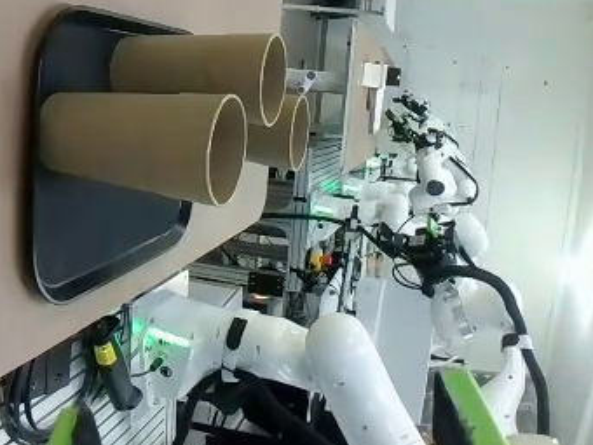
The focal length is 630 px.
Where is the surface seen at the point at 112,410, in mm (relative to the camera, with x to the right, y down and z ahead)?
(-293, 310, 969)

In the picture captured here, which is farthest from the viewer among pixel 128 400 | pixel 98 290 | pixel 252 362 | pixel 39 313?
pixel 252 362

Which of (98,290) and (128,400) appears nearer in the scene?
(98,290)

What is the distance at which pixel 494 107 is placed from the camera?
4.662m

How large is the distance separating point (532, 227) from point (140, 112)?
15.484ft

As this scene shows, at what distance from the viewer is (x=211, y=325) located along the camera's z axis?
1.053 m

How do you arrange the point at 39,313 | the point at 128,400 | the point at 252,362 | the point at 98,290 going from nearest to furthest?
the point at 39,313, the point at 98,290, the point at 128,400, the point at 252,362

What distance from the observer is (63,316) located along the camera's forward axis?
58.2cm

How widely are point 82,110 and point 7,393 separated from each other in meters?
0.421

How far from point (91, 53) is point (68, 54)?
37 mm

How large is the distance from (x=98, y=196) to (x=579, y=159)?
465.4 centimetres

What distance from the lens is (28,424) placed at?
0.729 metres

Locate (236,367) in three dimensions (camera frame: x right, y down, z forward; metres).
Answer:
(-0.103, 0.253, 1.081)

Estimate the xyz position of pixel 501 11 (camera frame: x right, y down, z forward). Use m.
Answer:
(1.595, -1.592, 4.514)

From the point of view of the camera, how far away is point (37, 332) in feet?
1.781

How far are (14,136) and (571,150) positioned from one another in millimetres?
4787

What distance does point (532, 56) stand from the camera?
4.539 m

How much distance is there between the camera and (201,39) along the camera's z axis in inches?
21.62

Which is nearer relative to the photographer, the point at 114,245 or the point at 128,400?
the point at 114,245

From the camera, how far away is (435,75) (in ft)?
15.412

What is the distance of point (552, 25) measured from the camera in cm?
447.3

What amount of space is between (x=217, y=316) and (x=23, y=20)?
2.302 feet

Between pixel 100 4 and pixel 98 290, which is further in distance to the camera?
pixel 98 290
